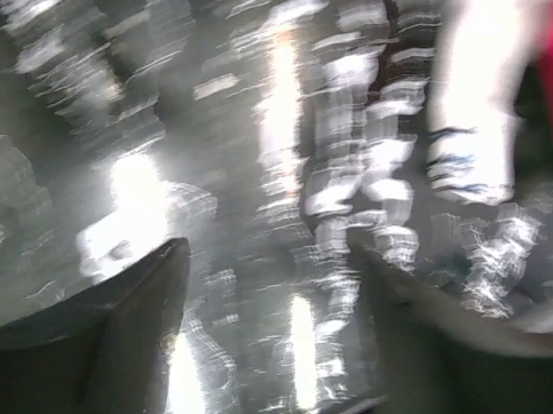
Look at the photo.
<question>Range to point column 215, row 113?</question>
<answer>Point column 215, row 113 sits about 225 mm away.</answer>
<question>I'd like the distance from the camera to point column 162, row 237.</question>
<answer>Looks like 236 mm.</answer>
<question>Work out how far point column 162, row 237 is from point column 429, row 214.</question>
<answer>Approximately 198 mm.</answer>
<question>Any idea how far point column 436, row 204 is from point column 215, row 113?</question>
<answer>Looks like 188 mm.</answer>
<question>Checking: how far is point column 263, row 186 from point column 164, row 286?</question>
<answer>Looks like 138 mm.</answer>
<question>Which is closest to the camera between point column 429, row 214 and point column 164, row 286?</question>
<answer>Point column 164, row 286 is closer.</answer>
